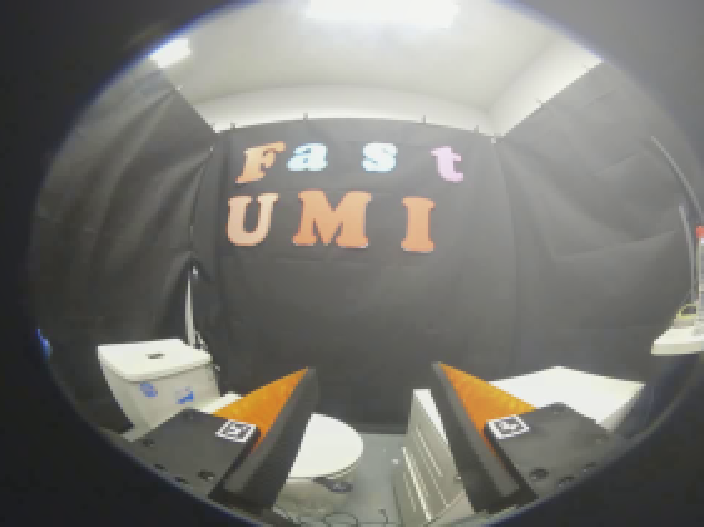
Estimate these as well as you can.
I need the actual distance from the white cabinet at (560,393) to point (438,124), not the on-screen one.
1.86 metres
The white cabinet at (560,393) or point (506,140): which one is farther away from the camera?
Point (506,140)
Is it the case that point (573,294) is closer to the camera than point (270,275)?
Yes
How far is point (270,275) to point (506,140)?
1.76 metres
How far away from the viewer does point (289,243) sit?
1.28 metres
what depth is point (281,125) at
1.41 metres
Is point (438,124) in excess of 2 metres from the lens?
No
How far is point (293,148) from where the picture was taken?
1.36 metres
